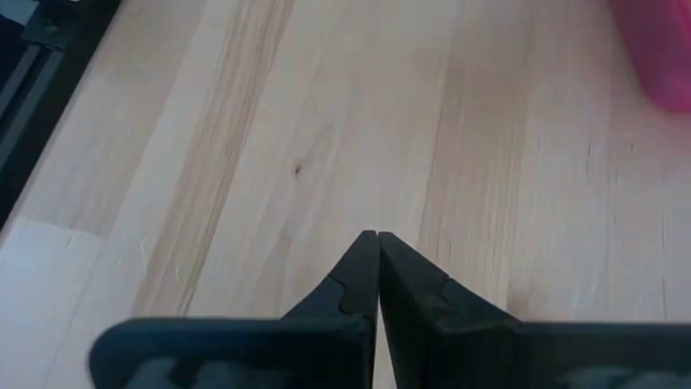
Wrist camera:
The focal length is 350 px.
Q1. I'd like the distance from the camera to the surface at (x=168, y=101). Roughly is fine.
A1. It's roughly 7 inches from the lens.

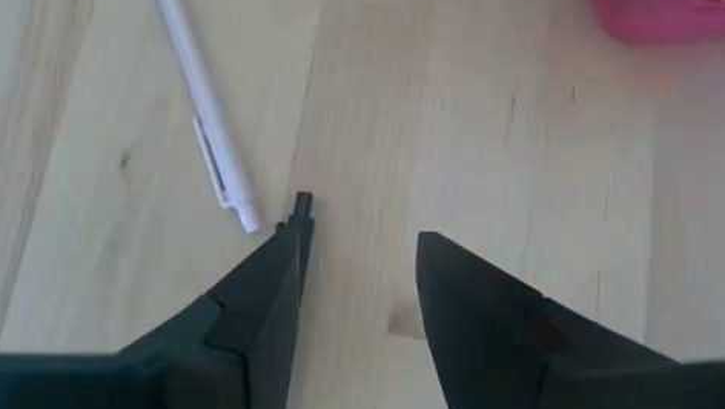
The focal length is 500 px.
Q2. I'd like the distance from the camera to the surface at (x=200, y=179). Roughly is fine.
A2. It's roughly 7 inches from the lens.

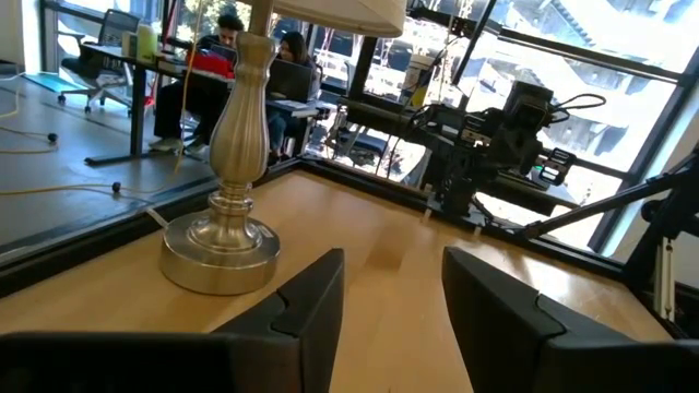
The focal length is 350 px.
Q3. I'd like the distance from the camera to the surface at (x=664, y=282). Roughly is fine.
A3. It's roughly 24 inches from the lens.

